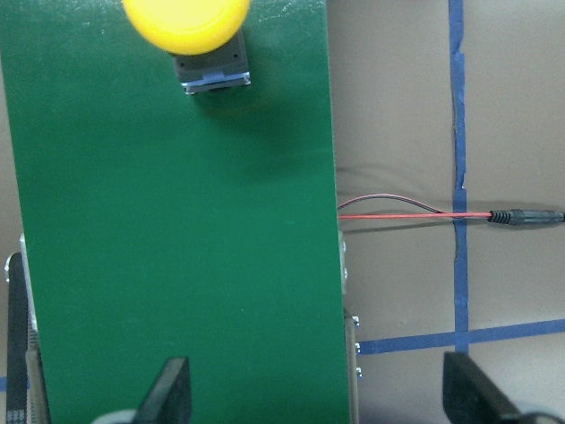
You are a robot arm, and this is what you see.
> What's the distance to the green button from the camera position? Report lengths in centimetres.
Green button not found
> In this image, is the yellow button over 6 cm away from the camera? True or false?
True
